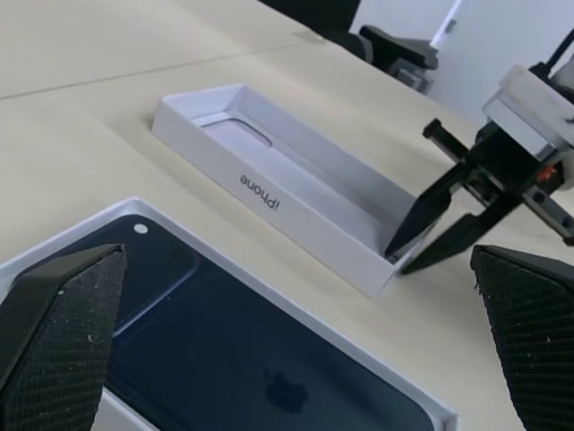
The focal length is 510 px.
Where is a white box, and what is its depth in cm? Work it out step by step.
Location: (340, 209)
Edges: (187, 94), (408, 260)
Size in the image = √((408 − 187)² + (260 − 94)²) = 276 px
Physical size ≈ 17.6 cm
Depth = focal length × physical size ÷ size in the image = 510 × 17.6 ÷ 276 = 32.5 cm
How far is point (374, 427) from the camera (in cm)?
18.7
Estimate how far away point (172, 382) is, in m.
0.168
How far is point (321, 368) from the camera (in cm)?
20.0
